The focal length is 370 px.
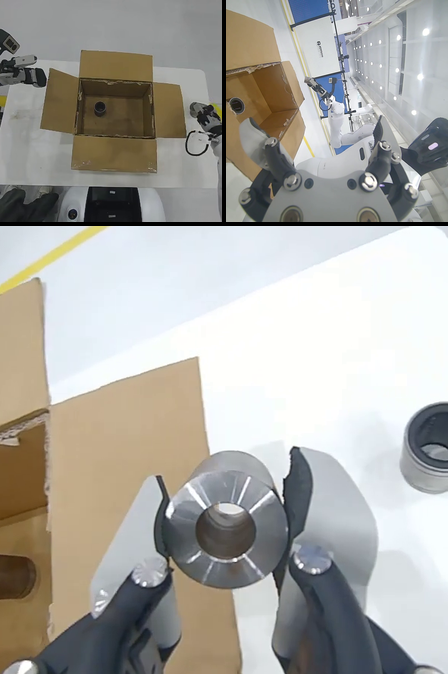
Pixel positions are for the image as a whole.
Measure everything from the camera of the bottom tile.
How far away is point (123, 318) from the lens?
1538 mm

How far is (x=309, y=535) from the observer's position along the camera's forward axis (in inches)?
3.29

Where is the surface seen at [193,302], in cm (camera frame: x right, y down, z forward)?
(-12.7, -55.4, 139.6)

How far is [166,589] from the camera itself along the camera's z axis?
0.084 metres

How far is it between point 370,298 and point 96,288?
1.619m

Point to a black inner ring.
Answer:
[443,461]

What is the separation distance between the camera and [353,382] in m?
0.353

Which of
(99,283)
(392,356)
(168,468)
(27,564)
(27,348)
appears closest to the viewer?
(168,468)

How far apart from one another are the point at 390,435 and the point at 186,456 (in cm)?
20.6

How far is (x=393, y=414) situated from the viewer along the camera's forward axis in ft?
1.071

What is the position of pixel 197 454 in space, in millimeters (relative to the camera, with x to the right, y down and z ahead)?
(-17, 3, 208)

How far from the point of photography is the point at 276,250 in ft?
4.258

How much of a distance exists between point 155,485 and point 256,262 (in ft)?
4.560

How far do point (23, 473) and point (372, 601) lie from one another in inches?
13.49

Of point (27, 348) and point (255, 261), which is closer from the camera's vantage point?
point (27, 348)

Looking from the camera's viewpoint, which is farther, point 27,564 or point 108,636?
point 27,564

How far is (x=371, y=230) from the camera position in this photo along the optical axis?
115.1 cm

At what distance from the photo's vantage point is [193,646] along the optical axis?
6.89 inches
